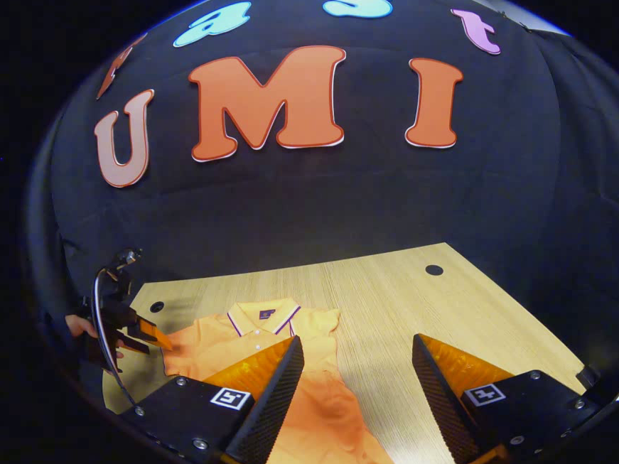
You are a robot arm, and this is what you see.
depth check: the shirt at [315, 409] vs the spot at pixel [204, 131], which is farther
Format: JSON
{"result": "spot at pixel [204, 131]"}
